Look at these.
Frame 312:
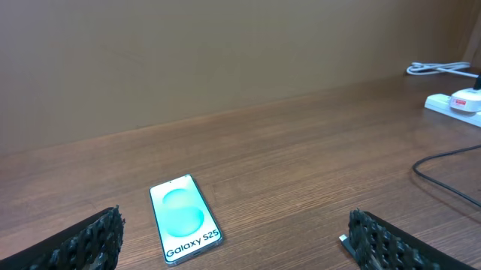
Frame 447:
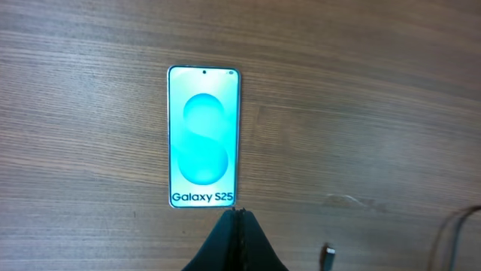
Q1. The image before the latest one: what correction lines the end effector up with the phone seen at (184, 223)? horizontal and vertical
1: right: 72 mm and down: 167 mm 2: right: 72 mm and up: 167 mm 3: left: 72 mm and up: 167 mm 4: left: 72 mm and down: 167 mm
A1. 4

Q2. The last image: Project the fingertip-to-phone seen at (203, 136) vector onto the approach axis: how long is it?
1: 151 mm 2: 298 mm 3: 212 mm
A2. 1

